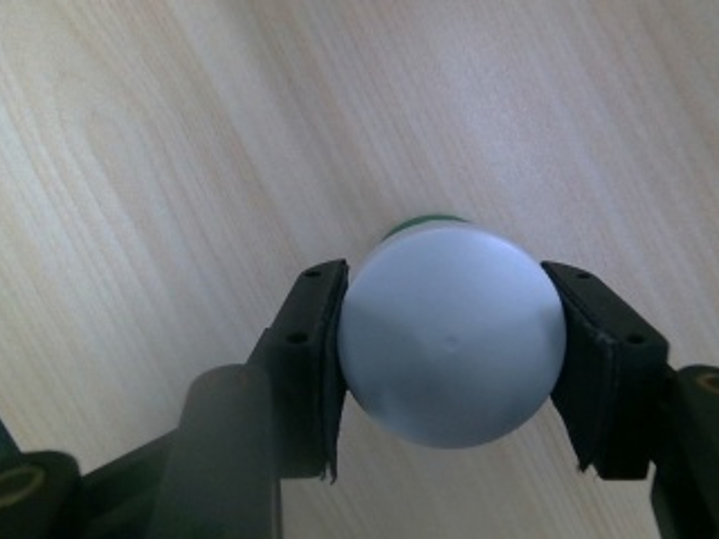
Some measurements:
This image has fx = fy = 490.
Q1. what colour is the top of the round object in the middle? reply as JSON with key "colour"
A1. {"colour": "white"}

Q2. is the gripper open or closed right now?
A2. It's closed around an object.

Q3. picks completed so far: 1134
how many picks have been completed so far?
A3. 1134 picks have been completed so far.

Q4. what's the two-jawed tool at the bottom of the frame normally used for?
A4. grasping and holding objects

Q5. Can you see whether point x=405, y=156 or point x=311, y=398 is farther from the camera?
A5. The farther one is point x=405, y=156.

Q6. Which is farther from the spot the photo was taken from, point x=475, y=315 or point x=1, y=412?
A6. Point x=1, y=412 sits farther back.

Q7. As seen in the photo, which lies farther from the camera: the white cap at pixel x=452, y=335 or point x=601, y=192?
A7. That's point x=601, y=192.

